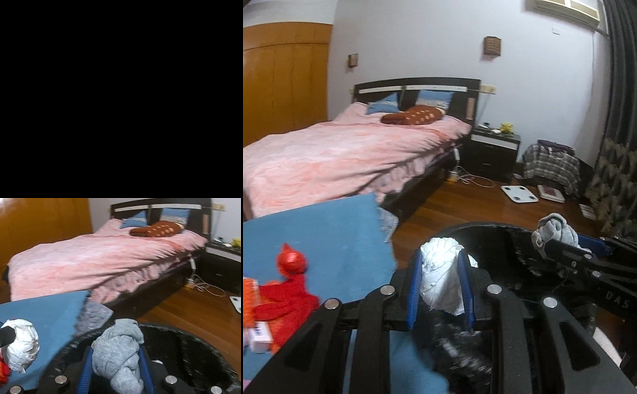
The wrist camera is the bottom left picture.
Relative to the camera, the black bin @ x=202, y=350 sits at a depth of 267 mm.
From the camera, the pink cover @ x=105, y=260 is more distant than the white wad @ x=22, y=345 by 776 mm.
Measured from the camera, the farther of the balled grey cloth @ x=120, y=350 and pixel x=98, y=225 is pixel x=98, y=225.
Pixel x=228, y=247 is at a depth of 1274 mm.
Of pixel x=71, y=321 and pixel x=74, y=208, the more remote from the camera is pixel x=74, y=208.
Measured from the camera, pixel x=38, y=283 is 709 mm away.
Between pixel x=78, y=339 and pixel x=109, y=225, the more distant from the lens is pixel x=109, y=225.
